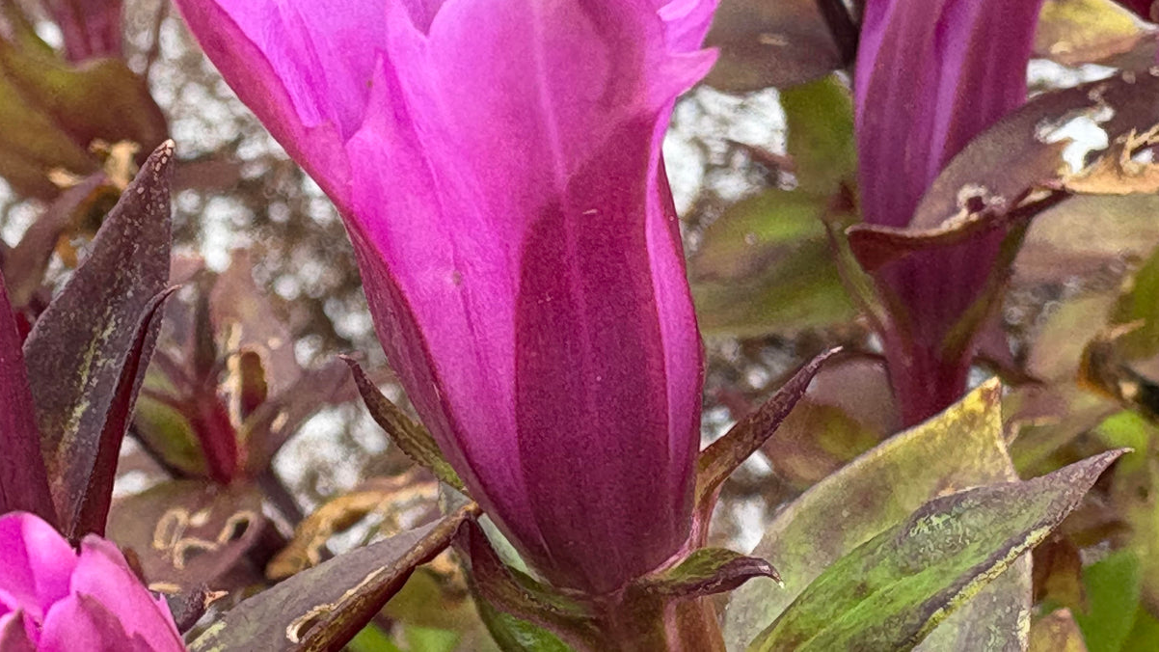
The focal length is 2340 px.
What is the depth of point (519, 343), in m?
0.104
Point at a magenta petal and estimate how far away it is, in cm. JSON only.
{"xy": [541, 259], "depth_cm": 10.2}
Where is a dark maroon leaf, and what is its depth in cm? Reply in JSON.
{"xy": [100, 347], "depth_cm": 11.5}
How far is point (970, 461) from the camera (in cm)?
12.4
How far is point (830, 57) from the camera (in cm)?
17.8
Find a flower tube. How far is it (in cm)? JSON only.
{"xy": [497, 85], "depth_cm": 9.5}
